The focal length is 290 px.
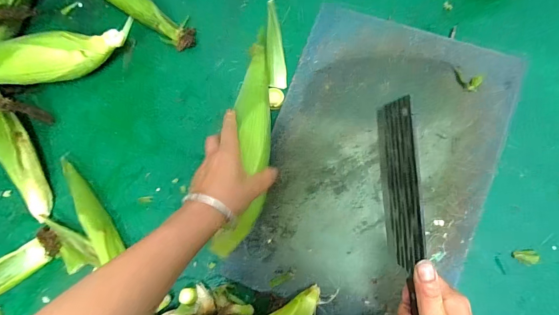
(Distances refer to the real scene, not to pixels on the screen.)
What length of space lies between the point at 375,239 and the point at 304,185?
0.408 ft

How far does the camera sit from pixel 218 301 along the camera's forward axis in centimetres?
43.0

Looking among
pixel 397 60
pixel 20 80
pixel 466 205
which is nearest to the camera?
pixel 466 205

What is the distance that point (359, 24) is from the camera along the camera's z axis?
0.431 m

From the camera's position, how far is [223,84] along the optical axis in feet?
1.530

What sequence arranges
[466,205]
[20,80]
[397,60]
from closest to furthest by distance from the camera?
[466,205]
[397,60]
[20,80]

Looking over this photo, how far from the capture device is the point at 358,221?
1.303ft

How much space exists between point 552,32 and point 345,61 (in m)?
0.308

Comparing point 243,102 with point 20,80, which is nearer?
point 243,102

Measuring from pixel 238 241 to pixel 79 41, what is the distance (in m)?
0.389

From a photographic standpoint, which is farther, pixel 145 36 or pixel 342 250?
pixel 145 36

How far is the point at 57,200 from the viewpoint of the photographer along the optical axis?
49.1cm

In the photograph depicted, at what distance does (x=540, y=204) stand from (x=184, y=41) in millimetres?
578

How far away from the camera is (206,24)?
488 millimetres

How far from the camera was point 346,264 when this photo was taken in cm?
39.2

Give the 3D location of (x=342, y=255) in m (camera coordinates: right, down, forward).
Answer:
(0.089, 0.137, 0.394)

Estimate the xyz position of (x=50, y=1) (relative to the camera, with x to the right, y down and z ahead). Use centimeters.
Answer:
(-38.6, -26.4, 52.2)

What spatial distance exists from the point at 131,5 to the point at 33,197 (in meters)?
0.330

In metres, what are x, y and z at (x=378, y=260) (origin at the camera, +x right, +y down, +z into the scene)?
(0.137, 0.142, 0.388)

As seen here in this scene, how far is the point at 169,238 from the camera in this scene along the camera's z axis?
263 millimetres

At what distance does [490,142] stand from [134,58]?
56.5cm

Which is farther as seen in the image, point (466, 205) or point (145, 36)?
point (145, 36)

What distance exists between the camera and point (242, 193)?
12.45 inches
